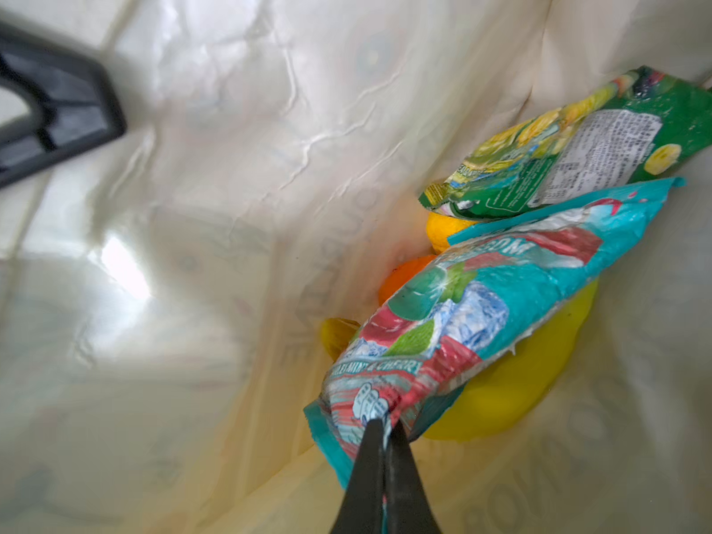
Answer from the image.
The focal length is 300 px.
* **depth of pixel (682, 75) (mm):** 136
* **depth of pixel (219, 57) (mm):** 83
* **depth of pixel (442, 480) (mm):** 165
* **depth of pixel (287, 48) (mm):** 94
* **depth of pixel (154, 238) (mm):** 111
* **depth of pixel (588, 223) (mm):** 105
